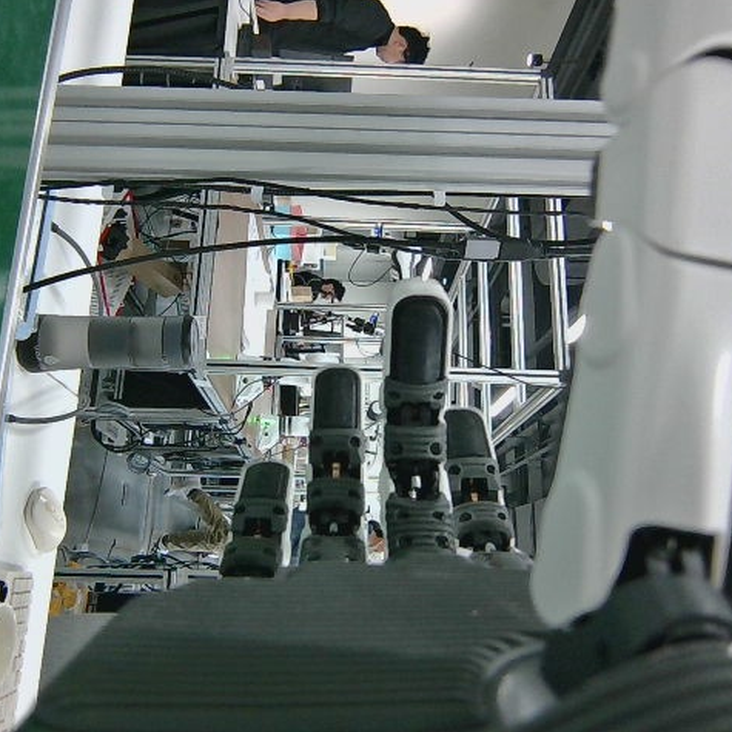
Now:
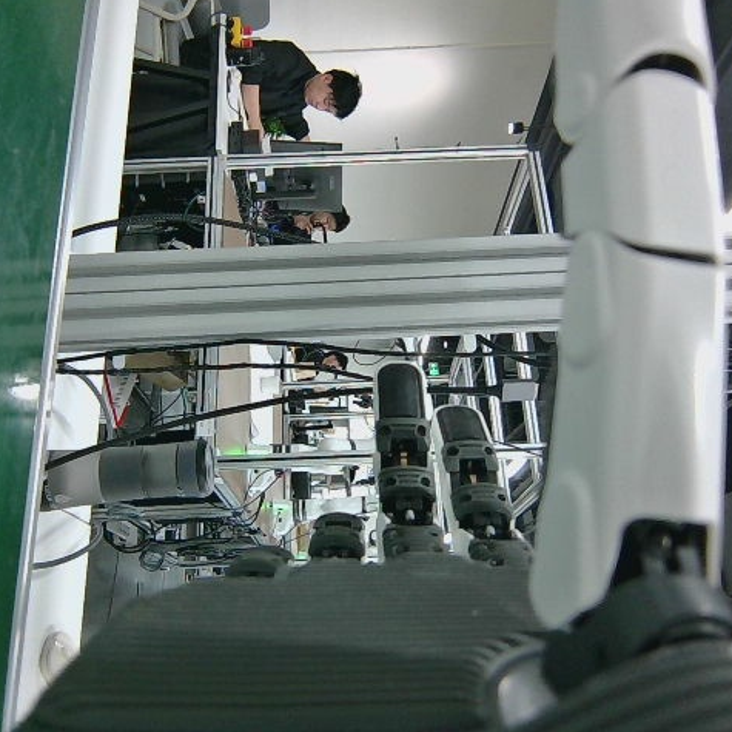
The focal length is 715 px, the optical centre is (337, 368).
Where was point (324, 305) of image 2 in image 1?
[302, 150]
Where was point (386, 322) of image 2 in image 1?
[359, 170]
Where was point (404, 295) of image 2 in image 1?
[379, 144]
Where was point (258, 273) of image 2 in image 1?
[242, 114]
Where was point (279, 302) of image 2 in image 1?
[260, 144]
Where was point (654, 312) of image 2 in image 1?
moved
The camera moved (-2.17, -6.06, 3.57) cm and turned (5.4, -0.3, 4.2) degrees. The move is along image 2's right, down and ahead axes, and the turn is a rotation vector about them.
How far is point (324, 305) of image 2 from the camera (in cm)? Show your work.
Match in image 1: (302, 150)
Lens distortion: small
Without the rotation = (302, 150) rotated by (-5.4, 0.3, -4.2) degrees = (293, 225)
Disparity in y = 225 - 305 = -80 px
Pixels from centre = 225 - 368 = -143 px
Depth = (focal length * move down - pixels from centre * move ahead) / disparity = (715 * (-6.06) - (-143) * 3.57) / (-80) = (-4332.9 - (-510.51)) / (-80) = -3822.39 / (-80) = 47.8 cm
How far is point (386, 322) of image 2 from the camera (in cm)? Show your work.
Match in image 1: (359, 170)
Lens distortion: small
Without the rotation = (359, 170) rotated by (-5.4, 0.3, -4.2) degrees = (350, 240)
Disparity in y = 240 - 322 = -82 px
Pixels from centre = 240 - 368 = -128 px
Depth = (focal length * move down - pixels from centre * move ahead) / disparity = (715 * (-6.06) - (-128) * 3.57) / (-82) = (-4332.9 - (-456.96)) / (-82) = -3875.94 / (-82) = 47.3 cm
